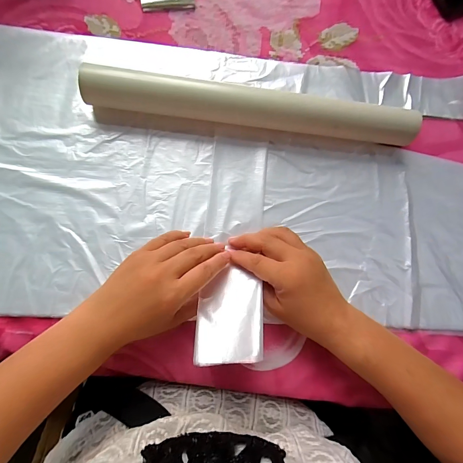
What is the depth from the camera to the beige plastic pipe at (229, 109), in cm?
31.0
